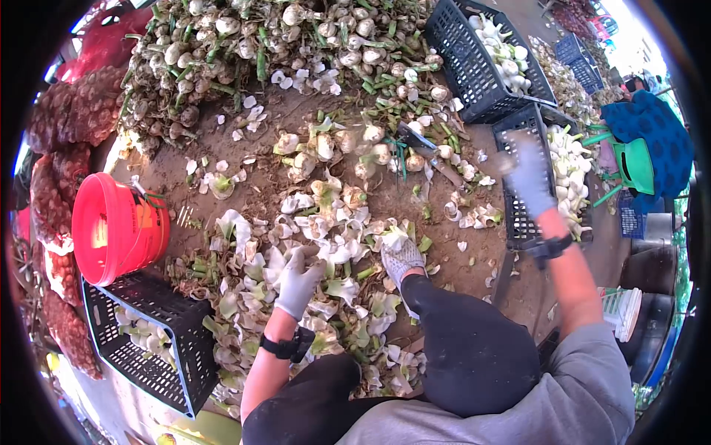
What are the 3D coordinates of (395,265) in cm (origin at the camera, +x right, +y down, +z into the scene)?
(9.0, 8.1, 53.3)

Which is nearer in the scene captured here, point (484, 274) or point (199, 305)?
point (199, 305)

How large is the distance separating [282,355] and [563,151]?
33.66 inches

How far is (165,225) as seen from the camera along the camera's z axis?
1.438 feet

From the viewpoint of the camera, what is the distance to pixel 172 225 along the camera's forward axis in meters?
0.470

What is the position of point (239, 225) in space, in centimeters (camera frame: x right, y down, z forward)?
(-27.7, -1.2, 48.2)

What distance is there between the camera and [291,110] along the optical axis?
1.689ft

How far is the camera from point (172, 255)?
464 mm

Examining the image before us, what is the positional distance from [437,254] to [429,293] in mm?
243

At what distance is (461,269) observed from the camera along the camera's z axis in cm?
60.9

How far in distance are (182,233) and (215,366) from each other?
37.9 cm

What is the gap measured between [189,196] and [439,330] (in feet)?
2.086

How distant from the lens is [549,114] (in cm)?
40.9

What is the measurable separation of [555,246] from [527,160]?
15.6 cm

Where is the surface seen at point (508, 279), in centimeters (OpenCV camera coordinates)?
(49.8, 16.0, 61.9)

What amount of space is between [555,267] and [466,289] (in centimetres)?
34.5

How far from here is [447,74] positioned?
0.556 meters

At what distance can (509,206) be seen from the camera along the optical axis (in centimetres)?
59.4

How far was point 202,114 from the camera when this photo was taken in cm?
46.6

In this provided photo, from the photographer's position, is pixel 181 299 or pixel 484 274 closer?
pixel 181 299
